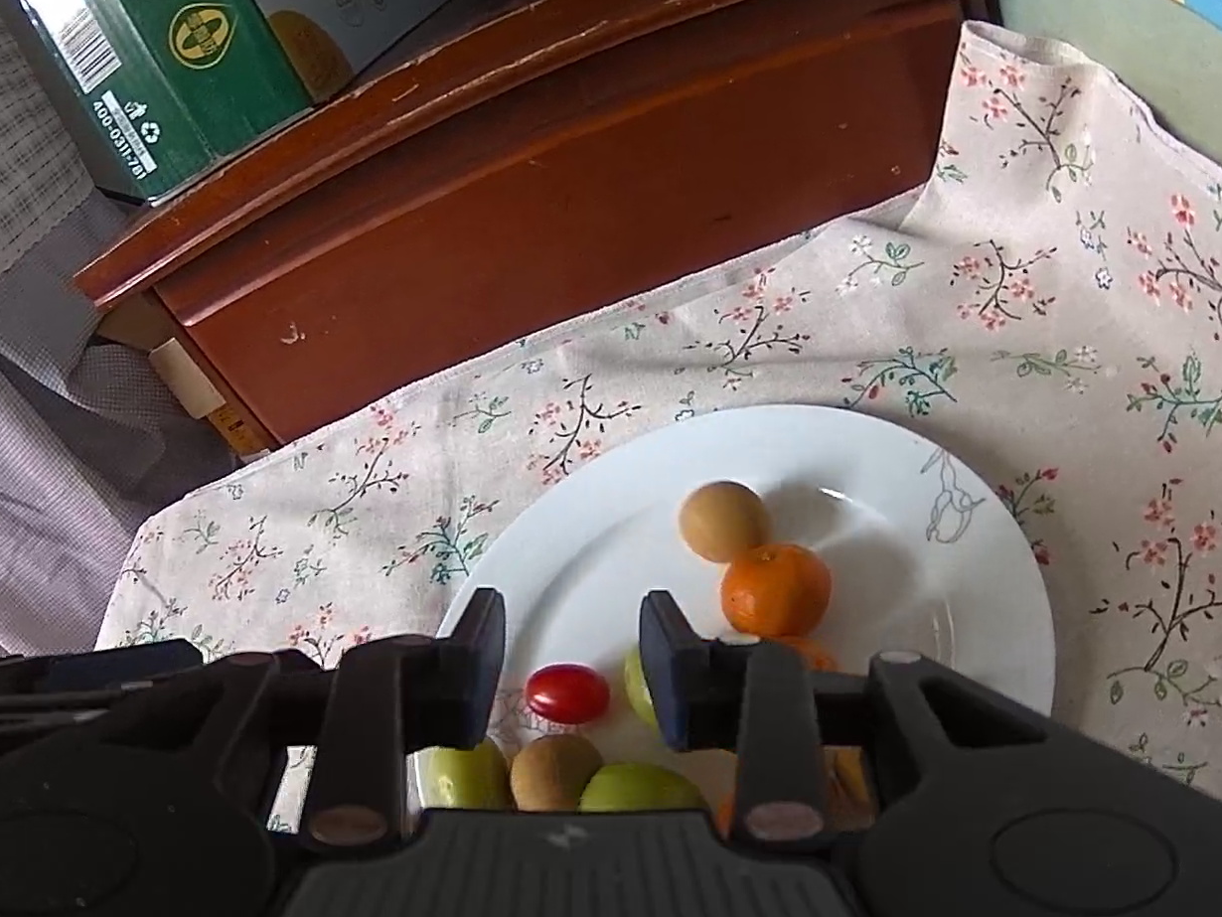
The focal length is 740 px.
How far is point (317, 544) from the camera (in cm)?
35.8
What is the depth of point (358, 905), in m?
0.05
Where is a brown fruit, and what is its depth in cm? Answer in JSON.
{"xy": [549, 776], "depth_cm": 19.2}
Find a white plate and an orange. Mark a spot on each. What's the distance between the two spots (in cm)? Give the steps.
White plate: at (935, 570), depth ≈ 20.3 cm
Orange: at (775, 588), depth ≈ 20.2 cm
Gap in the image plane ≈ 5.3 cm
Depth gap = 20.3 - 20.2 = 0.1 cm
Distance = √(gap in the image plane² + depth gap²) = √(5.3² + 0.1²) = 5.3 cm
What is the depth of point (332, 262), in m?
0.35
